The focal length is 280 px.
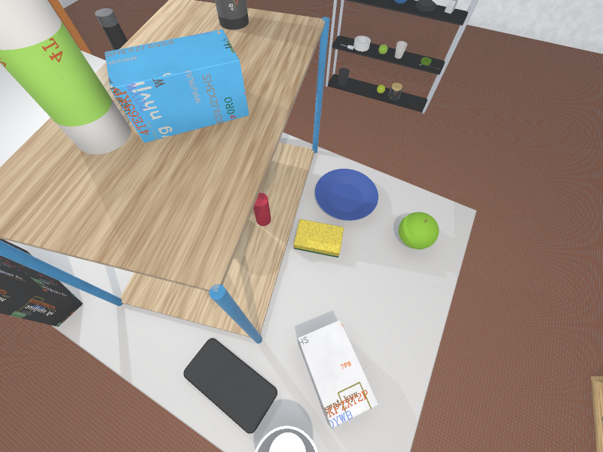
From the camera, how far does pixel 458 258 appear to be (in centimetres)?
60.5

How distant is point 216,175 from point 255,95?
0.462 ft

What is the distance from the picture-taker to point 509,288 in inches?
58.83

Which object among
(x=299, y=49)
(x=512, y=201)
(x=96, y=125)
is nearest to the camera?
(x=96, y=125)

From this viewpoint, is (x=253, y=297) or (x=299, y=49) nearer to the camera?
(x=299, y=49)

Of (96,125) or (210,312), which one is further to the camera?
(210,312)

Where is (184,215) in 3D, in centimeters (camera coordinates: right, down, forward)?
(-11.8, -1.0, 28.2)

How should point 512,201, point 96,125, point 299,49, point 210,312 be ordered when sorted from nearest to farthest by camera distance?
point 96,125, point 299,49, point 210,312, point 512,201

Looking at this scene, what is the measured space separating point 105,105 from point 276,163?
0.450 m

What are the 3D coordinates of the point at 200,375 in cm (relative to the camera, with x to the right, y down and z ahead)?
(-17.4, 25.7, 48.1)

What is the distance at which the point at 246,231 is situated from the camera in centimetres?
61.9

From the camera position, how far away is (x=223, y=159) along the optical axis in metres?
0.319

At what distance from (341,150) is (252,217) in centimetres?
147.0

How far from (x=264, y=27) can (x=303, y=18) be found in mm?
72

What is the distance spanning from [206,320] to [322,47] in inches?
21.60

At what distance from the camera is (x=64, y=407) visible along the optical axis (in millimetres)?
1200

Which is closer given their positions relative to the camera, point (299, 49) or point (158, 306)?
point (299, 49)

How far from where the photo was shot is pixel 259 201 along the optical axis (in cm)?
56.3

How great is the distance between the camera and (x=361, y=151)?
1.960m

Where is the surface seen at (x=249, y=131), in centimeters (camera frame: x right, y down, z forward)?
(-6.4, -11.6, 34.2)

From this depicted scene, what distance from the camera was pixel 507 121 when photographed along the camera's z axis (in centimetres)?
213.6

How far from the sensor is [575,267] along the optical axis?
5.112ft

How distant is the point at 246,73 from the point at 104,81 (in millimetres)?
193
